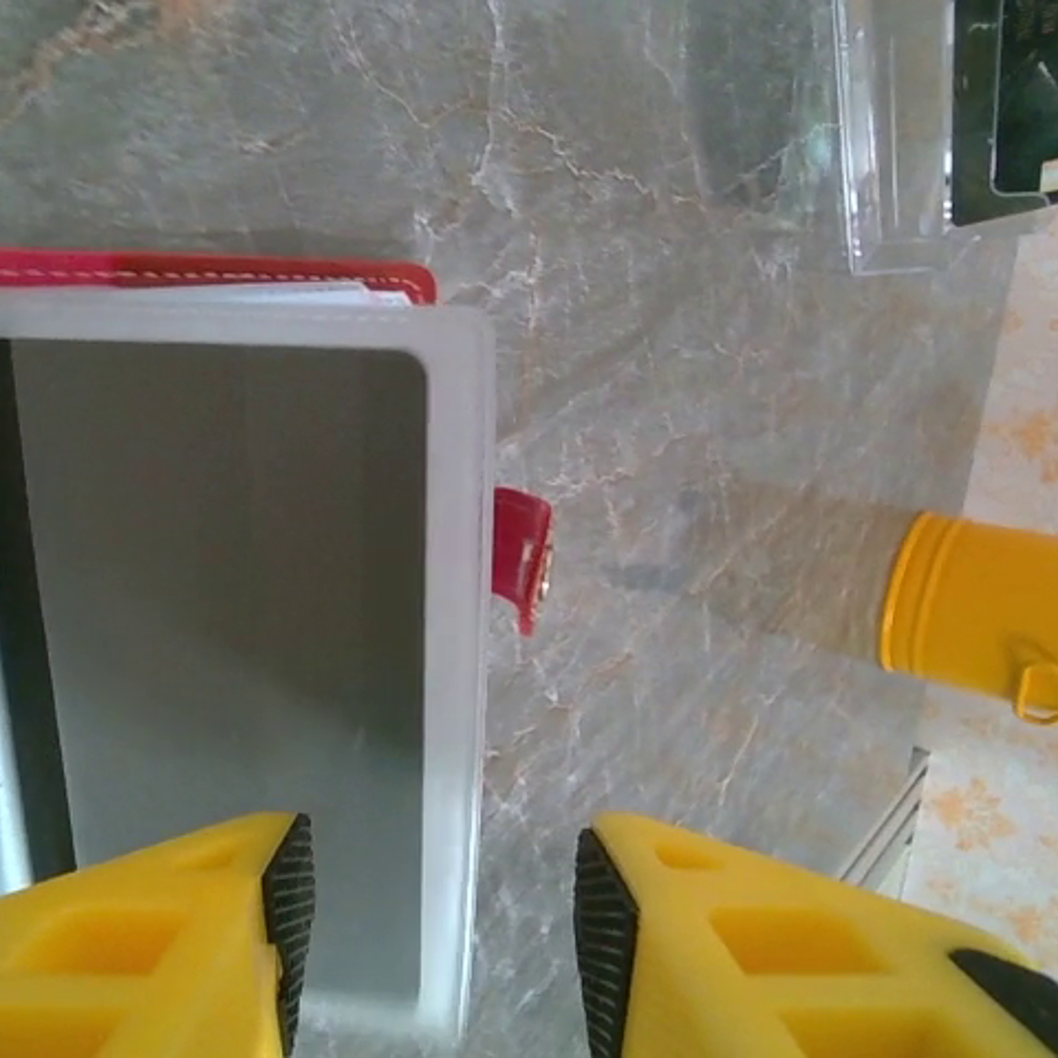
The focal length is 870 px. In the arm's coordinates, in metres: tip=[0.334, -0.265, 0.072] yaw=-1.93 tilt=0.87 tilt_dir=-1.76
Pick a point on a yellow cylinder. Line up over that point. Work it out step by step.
Yellow cylinder: pixel (1006, 624)
Spot straight below the gripper: (440, 850)
Error right in the image ≈ 0.414 m
Error up in the image ≈ -0.121 m (measured in the arm's xy plane; from this camera angle, the point appears above the landing spot)
Image right, in the arm's axes = (cos(yaw), sin(yaw)) = (cos(-1.93), sin(-1.93)) = (-0.352, -0.936)
Image up, in the arm's axes = (-sin(yaw), cos(yaw)) = (0.936, -0.352)
Move = error right × image right + error up × image up = 0.414 × (-0.352, -0.936) + (-0.121) × (0.936, -0.352) = (-0.259, -0.345) m
Goal = tip + move = (0.334, -0.265) + (-0.259, -0.345) = (0.075, -0.610) m
Distance to move = √((-0.259)² + (-0.345)²) = 0.431 m
Already lined up (within 0.02 m)? 0.431 ≥ 0.02, so no
